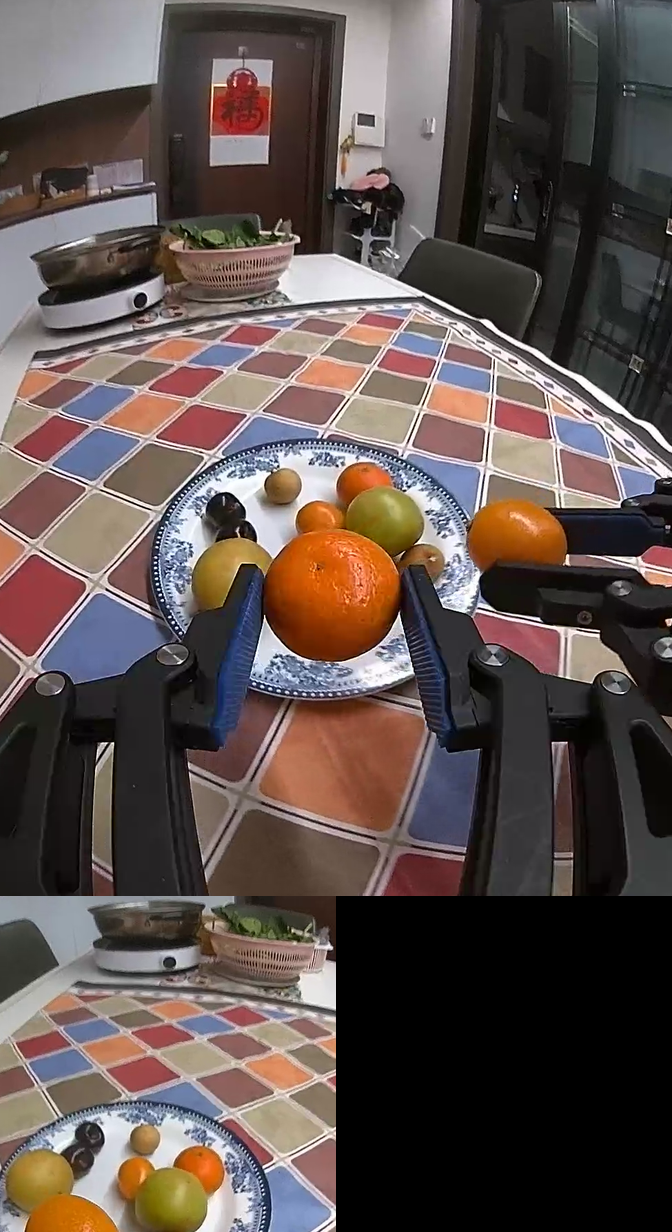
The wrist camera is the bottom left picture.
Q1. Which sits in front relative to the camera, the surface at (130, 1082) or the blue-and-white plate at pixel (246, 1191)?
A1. blue-and-white plate at pixel (246, 1191)

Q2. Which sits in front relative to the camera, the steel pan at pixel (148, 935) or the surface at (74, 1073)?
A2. surface at (74, 1073)

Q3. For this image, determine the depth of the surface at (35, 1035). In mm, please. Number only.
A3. 529

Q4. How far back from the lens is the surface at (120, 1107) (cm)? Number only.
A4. 35.0

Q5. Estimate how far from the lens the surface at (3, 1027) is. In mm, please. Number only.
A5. 567

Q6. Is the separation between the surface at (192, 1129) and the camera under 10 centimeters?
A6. nope

